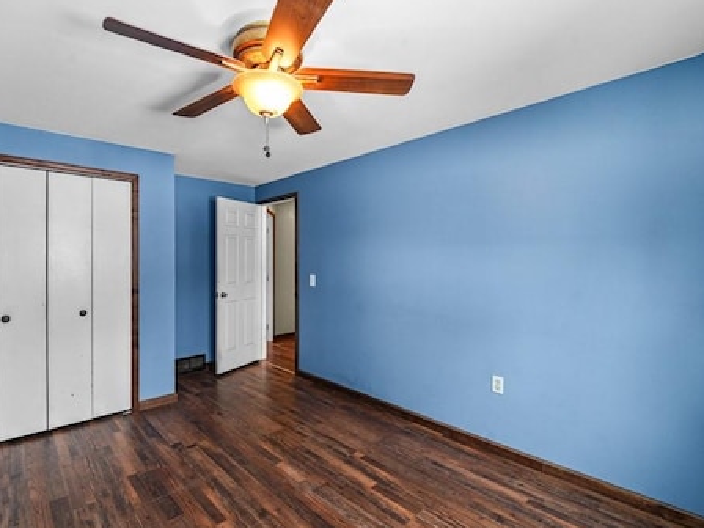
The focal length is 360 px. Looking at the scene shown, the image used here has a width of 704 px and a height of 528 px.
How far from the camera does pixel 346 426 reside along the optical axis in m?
2.86

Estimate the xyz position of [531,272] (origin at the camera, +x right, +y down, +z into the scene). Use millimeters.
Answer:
(1125, 64, 2496)

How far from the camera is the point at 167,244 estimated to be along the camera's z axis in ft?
10.5

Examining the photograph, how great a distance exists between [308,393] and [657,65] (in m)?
3.36

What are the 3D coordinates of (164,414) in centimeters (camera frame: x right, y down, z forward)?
(-165, 130, 291)

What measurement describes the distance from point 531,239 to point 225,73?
210 centimetres

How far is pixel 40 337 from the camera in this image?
244 centimetres

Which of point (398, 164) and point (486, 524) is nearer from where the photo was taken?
point (486, 524)

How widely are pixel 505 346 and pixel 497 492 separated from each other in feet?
2.93

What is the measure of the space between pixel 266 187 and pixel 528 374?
11.5 ft

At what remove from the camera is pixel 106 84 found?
6.32 feet

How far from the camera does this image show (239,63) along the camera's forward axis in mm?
1379

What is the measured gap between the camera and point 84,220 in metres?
2.68

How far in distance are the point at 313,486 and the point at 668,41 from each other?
9.32ft

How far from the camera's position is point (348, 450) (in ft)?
8.20

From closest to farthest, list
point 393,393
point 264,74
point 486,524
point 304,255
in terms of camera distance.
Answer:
point 264,74, point 486,524, point 393,393, point 304,255

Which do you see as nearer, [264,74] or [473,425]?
[264,74]

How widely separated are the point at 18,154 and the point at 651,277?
4.08 metres

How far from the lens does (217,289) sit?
13.1 feet

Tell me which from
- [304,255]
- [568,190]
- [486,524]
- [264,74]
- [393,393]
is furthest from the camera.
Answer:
[304,255]

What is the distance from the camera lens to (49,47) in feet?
5.18

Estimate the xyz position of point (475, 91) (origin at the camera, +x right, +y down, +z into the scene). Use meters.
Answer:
(0.70, -1.01, 2.30)

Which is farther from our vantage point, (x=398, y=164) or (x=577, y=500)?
(x=398, y=164)
